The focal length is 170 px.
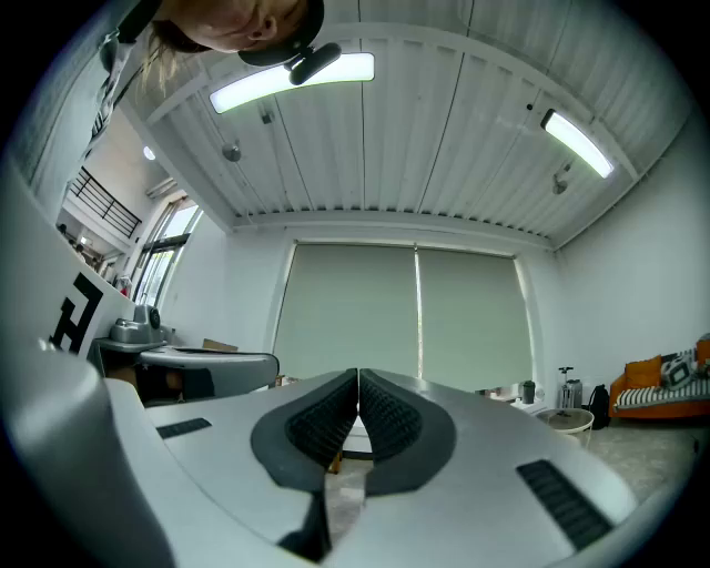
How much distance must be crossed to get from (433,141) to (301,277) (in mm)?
2222

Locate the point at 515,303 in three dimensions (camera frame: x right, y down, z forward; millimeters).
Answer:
(2325, 247, 1976)

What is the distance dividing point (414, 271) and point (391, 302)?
552 mm

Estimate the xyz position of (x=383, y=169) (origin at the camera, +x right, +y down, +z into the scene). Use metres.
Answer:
(0.251, -1.299, 1.610)

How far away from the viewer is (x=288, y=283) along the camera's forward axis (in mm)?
2204

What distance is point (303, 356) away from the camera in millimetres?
1862

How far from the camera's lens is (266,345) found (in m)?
1.81

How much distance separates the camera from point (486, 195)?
1693 millimetres

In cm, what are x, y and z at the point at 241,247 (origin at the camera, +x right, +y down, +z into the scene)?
(-182.9, -60.0, 221.4)

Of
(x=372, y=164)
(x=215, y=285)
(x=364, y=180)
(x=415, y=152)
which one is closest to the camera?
(x=415, y=152)

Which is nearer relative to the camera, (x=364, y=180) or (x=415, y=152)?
(x=415, y=152)

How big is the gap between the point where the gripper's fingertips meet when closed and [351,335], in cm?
190.5

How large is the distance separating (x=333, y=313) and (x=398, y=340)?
85.5 cm

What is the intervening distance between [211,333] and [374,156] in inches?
115.56

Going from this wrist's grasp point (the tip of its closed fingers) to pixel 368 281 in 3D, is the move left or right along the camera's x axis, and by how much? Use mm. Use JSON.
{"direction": "right", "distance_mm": 117}

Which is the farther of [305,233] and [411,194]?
[305,233]

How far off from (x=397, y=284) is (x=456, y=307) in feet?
2.75

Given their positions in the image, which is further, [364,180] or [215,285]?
[215,285]

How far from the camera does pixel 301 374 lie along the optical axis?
1.79m

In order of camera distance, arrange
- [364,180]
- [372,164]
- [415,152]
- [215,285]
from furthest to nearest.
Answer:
[215,285]
[364,180]
[372,164]
[415,152]

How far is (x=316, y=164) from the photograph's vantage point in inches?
62.52

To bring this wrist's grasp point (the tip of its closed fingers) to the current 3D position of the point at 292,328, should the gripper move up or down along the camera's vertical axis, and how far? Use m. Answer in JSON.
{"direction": "down", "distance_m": 0.476}

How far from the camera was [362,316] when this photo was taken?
2.01 metres

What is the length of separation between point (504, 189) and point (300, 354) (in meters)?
3.27

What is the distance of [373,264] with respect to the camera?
2.25 m

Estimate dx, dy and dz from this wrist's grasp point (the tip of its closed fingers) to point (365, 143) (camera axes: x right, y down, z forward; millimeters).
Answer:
(56, -1468, 1245)

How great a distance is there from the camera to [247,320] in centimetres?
183.5
